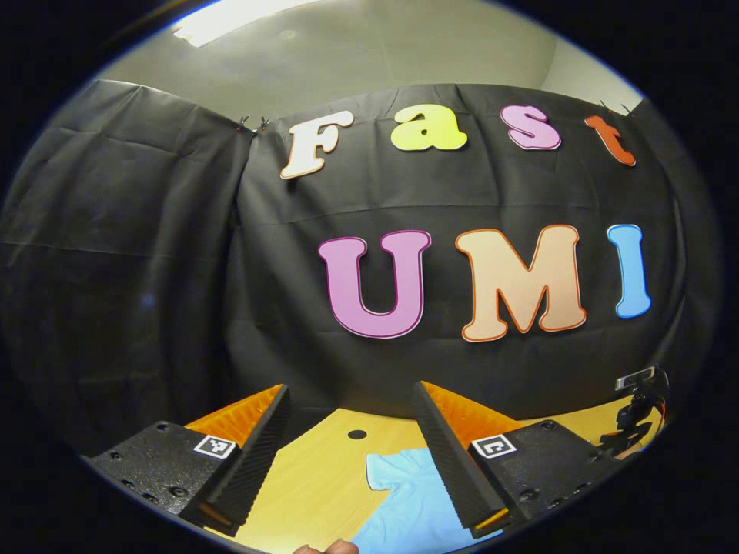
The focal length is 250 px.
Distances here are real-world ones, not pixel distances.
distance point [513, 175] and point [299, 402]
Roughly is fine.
about 103 cm
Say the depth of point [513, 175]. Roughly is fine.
about 55 cm
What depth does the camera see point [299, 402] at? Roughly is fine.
about 70 cm
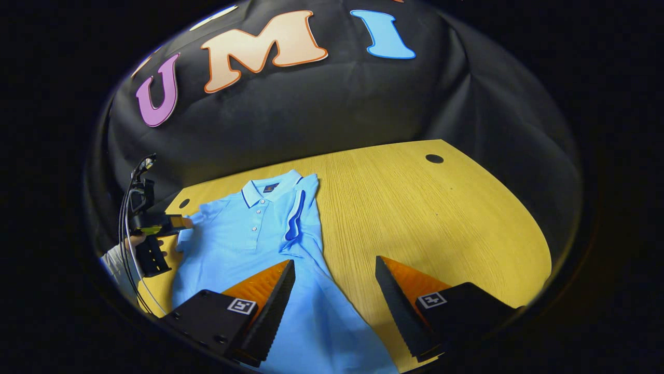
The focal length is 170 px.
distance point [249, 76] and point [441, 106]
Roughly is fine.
about 65 cm
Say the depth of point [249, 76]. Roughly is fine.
about 30 cm
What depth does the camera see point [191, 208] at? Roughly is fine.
about 39 cm
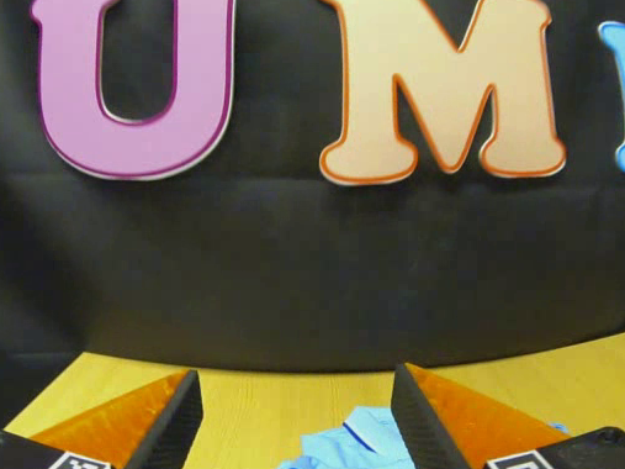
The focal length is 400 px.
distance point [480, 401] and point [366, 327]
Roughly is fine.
about 41 cm
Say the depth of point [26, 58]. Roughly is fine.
about 36 cm
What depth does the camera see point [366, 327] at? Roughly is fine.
about 51 cm
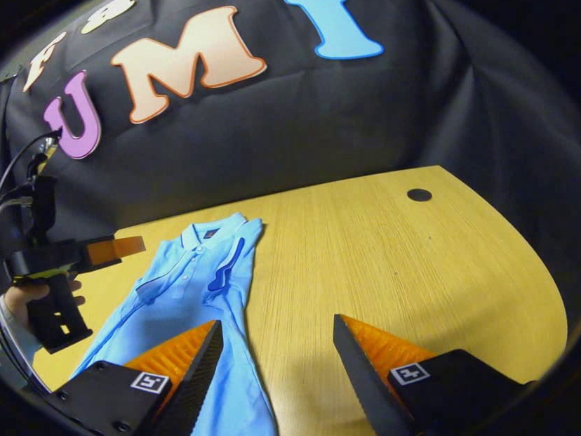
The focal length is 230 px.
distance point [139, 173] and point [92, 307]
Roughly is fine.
about 42 cm
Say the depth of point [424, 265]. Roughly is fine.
about 27 cm
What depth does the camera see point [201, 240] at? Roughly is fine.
about 48 cm
